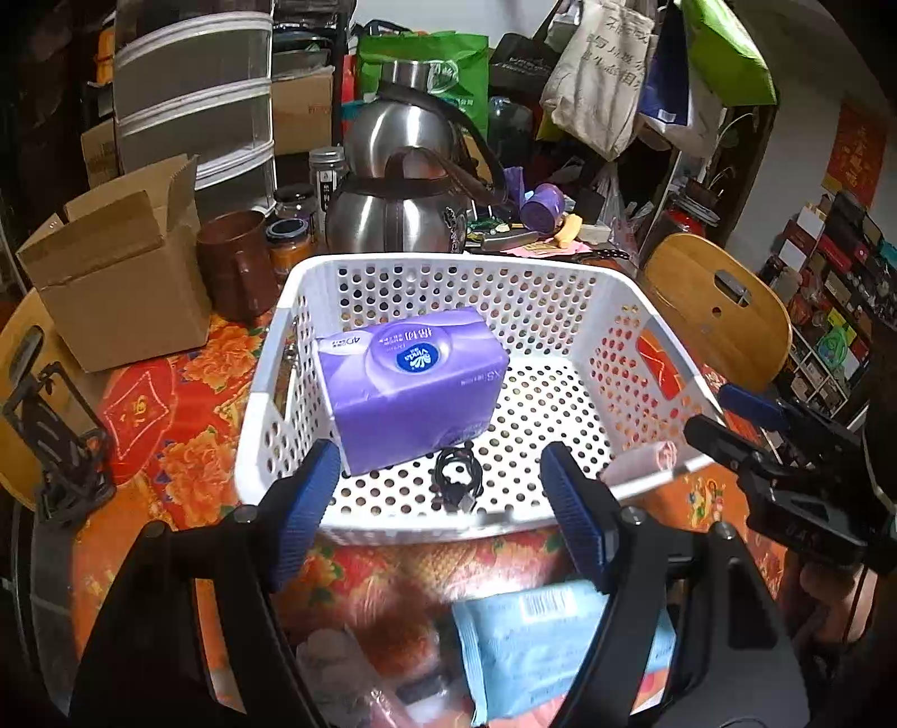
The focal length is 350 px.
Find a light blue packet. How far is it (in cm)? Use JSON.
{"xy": [550, 639], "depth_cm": 13.9}
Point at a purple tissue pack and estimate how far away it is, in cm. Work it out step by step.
Pixel: (412, 387)
Endpoints: (326, 408), (508, 364)
Size in the image = √((508 - 326)² + (408 - 364)²) = 187 px
True size ≈ 11.5 cm
Distance from the camera = focal length × true size / size in the image = 350 × 11.5 / 187 = 21.5 cm
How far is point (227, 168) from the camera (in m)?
0.321
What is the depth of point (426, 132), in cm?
27.4
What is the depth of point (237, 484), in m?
0.126
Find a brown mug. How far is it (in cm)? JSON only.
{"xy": [233, 269], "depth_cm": 31.0}
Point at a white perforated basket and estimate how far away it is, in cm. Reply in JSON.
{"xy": [667, 331], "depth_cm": 24.0}
